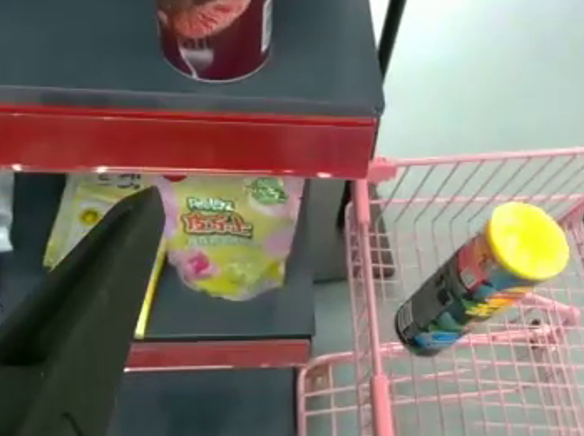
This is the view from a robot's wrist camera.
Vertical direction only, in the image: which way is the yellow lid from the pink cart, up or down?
Up.
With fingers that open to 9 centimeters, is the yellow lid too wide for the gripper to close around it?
No.
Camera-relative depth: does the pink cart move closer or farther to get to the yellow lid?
Closer.
